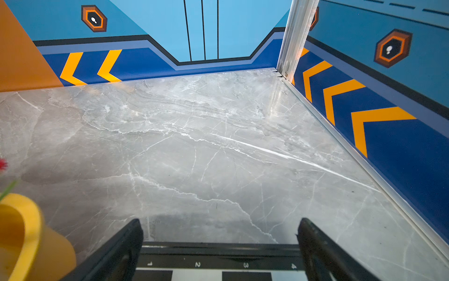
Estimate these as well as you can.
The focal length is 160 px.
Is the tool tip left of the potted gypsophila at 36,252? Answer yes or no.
No

